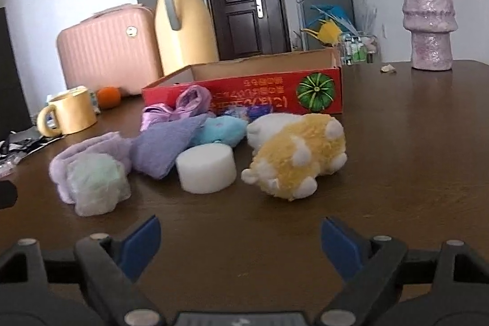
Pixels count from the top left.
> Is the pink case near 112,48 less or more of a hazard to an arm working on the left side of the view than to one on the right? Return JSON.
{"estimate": "more"}
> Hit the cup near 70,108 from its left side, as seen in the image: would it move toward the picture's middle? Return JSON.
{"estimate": "yes"}
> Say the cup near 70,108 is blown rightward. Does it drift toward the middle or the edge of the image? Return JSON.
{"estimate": "the middle"}
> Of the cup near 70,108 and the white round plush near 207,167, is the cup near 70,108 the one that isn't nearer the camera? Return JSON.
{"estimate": "yes"}
